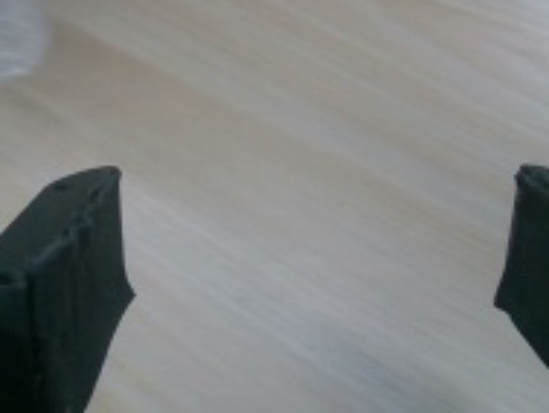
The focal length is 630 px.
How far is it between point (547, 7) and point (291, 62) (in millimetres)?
84

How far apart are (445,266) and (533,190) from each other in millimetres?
67

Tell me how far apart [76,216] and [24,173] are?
112 millimetres

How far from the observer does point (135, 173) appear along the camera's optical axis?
17.9cm

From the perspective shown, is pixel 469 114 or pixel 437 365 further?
pixel 469 114

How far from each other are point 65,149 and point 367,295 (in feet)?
0.322

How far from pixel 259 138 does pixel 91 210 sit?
0.101 m

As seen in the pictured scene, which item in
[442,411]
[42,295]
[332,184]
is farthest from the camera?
[332,184]

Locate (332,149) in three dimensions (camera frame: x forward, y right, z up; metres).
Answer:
(0.178, 0.016, 0.016)

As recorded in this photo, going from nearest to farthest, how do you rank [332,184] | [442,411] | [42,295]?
[42,295] < [442,411] < [332,184]

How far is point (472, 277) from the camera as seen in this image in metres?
0.155

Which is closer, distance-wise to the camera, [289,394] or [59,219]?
[59,219]

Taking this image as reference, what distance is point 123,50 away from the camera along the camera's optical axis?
0.206 meters

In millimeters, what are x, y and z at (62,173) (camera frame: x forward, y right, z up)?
(182, -62, 10)

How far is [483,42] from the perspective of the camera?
0.638ft

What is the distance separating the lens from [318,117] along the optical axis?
184 millimetres

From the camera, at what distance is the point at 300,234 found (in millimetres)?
165

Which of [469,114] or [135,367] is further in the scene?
[469,114]

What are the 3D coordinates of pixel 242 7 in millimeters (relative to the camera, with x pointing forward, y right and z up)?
(212, -11, 68)

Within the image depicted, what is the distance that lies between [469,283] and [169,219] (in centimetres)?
7.8

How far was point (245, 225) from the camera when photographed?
0.551 ft

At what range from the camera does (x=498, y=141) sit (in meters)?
0.175

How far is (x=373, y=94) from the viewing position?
7.37 inches
